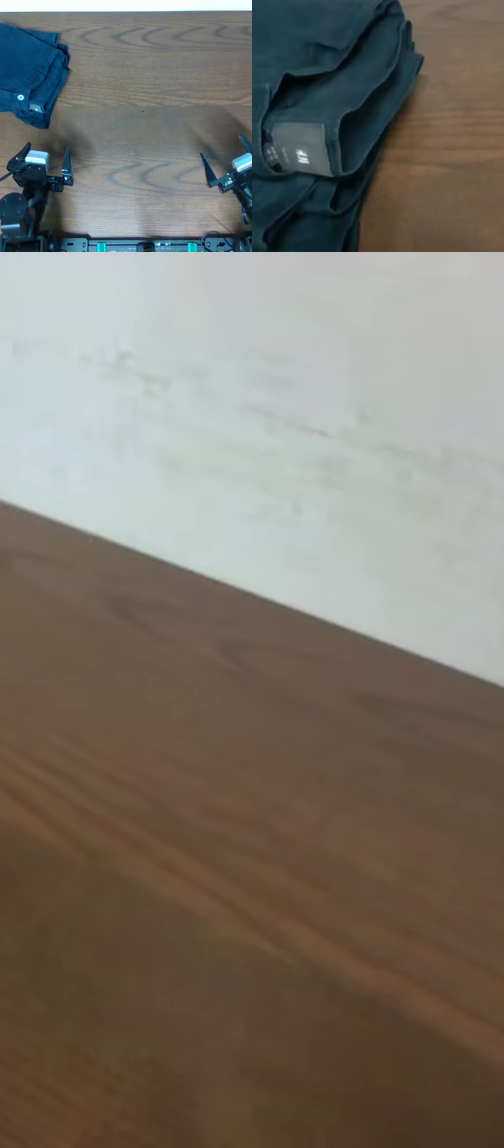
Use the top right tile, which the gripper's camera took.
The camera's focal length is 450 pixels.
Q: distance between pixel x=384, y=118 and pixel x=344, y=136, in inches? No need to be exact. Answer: Roughly 2 in.
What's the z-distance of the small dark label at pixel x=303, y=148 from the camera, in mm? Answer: I'd say 256 mm.
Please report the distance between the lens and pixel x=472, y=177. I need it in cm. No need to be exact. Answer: That's 32 cm.
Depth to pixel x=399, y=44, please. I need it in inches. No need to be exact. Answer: Estimated at 14 in.
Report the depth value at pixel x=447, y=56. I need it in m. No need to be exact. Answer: Roughly 0.44 m from the viewpoint.
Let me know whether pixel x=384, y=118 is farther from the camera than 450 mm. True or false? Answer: false
